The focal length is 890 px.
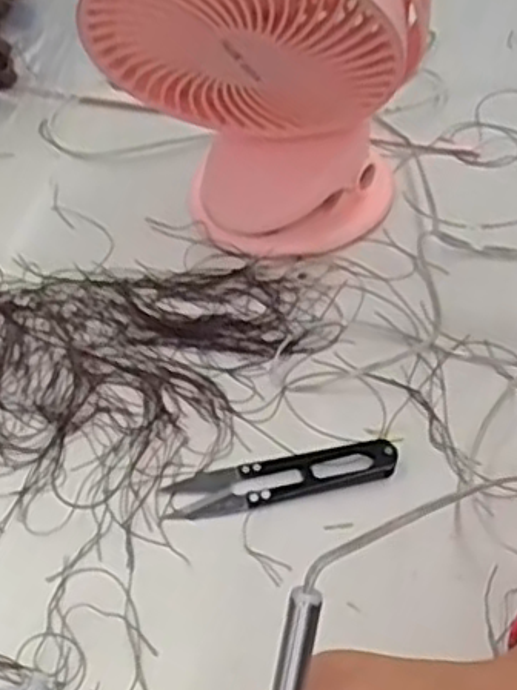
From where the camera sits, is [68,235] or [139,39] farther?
[68,235]

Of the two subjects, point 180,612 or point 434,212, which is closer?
point 180,612

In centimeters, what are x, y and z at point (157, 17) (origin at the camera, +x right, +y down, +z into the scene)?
(-4.1, -13.0, 38.6)

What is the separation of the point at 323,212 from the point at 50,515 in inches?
8.82

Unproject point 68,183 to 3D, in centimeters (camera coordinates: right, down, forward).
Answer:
(-10.4, -8.6, 50.9)

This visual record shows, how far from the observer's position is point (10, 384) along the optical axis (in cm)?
41.5

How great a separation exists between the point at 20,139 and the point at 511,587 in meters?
0.368

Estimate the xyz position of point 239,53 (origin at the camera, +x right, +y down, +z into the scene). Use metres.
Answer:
(-0.008, -0.121, 0.399)

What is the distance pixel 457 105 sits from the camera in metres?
0.571

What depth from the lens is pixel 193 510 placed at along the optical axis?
0.375 metres

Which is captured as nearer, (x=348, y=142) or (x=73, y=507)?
(x=73, y=507)

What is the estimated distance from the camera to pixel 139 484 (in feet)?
1.259

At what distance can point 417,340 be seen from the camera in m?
0.437

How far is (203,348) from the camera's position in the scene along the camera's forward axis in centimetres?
43.3

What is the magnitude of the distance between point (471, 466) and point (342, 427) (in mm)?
61

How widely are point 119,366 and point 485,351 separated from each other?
177mm

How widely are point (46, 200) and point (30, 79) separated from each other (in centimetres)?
9.6

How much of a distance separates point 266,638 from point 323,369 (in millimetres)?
140

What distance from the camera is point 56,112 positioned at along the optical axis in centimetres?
54.6

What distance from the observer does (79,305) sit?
1.440 feet

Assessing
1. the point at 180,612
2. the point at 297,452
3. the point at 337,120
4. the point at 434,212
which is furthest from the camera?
the point at 434,212

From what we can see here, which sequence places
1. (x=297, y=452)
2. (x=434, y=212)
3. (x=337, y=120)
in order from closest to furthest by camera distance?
(x=297, y=452) → (x=337, y=120) → (x=434, y=212)

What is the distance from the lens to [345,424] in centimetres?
41.0
